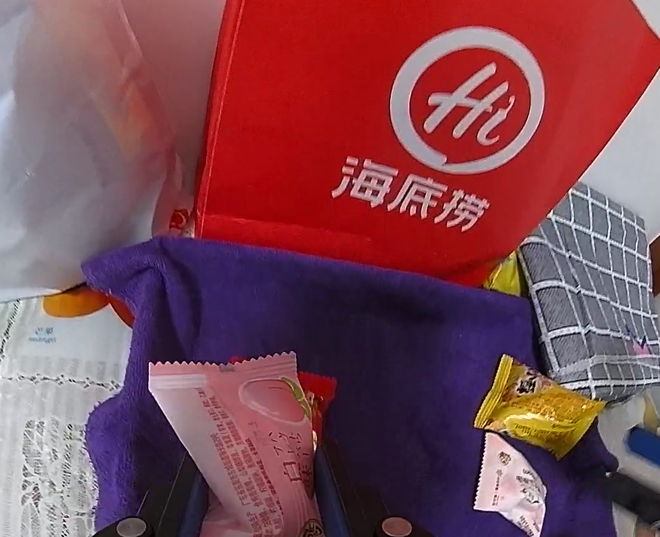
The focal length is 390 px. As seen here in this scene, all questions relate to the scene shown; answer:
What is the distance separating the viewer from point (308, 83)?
15.4 centimetres

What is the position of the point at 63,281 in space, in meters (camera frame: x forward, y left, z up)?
(0.180, 0.145, -0.001)

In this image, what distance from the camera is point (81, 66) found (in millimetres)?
114

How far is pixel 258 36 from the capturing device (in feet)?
0.437

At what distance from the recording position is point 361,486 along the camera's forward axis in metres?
0.083

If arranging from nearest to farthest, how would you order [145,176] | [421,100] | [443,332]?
[421,100]
[145,176]
[443,332]

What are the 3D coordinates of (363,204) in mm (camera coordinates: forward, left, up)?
(215, -19, 36)

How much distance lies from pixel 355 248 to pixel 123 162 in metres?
0.141

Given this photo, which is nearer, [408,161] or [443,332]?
[408,161]

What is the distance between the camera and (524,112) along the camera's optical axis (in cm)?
17.5

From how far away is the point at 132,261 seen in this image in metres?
0.178

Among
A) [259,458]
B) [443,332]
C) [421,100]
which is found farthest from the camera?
[443,332]

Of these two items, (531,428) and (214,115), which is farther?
(531,428)

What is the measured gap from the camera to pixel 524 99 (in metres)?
0.168

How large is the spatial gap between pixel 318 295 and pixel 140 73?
6.39 inches

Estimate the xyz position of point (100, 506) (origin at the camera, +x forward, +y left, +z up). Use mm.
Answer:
(114, 90, -92)

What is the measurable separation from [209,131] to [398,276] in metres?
0.144

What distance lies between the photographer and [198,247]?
0.203 metres

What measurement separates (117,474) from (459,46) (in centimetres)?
22.7

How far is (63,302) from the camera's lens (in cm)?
18.8

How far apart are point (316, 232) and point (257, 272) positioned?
0.041 m

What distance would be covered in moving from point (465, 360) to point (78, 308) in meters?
0.257

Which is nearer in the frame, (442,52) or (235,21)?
(235,21)
